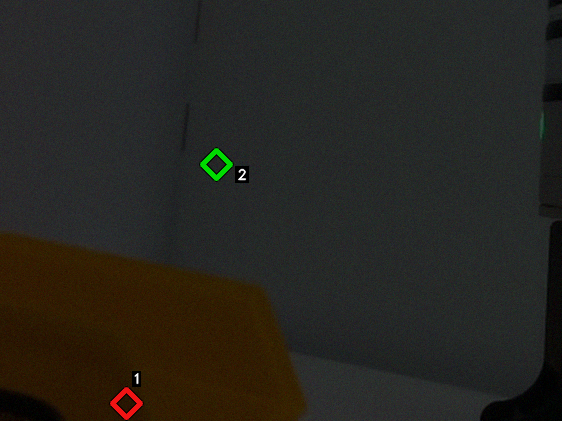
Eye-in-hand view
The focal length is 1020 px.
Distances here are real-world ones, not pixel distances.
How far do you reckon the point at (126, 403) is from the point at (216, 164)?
0.520 m

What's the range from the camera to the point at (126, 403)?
0.442 m

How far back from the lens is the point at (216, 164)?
0.947 m

